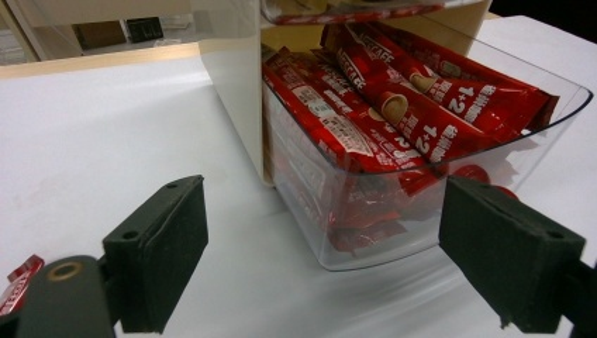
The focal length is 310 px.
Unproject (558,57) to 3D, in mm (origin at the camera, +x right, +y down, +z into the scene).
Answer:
(301, -130, 351)

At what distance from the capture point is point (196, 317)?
0.448 ft

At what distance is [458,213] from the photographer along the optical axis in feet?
0.278

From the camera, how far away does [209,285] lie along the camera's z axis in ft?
0.484

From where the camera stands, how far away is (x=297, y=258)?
159mm

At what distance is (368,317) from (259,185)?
9.8 centimetres

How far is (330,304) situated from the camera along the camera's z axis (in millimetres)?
143

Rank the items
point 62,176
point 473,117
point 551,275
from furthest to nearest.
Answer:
point 62,176 → point 473,117 → point 551,275

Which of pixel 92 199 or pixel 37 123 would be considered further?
pixel 37 123

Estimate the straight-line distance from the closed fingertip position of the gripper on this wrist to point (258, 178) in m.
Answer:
0.093

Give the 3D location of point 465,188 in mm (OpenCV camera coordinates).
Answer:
(45, 5, 83)

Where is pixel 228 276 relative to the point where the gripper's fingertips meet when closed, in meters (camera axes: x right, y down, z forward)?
(-0.044, 0.046, 0.038)

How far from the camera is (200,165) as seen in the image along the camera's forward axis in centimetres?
20.6

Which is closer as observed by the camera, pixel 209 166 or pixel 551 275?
pixel 551 275

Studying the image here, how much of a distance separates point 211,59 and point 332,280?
0.554 ft

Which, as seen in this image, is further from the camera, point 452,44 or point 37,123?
point 37,123

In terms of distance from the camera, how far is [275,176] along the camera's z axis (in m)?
0.160

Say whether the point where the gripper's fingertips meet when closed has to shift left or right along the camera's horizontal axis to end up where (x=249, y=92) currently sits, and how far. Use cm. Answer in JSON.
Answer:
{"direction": "left", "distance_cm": 3.2}

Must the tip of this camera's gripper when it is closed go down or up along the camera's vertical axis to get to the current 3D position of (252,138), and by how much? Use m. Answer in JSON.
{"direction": "up", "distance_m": 0.024}

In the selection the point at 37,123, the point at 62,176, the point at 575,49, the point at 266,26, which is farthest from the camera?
the point at 575,49

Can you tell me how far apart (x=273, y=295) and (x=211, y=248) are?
0.042m

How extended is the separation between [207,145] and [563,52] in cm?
42.3

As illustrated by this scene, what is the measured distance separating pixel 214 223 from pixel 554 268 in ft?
0.491

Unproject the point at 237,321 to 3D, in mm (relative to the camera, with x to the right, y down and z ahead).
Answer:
(-28, 68, 136)

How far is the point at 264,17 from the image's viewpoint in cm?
10.9

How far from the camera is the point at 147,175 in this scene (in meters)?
0.198

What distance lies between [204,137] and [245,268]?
0.366 ft
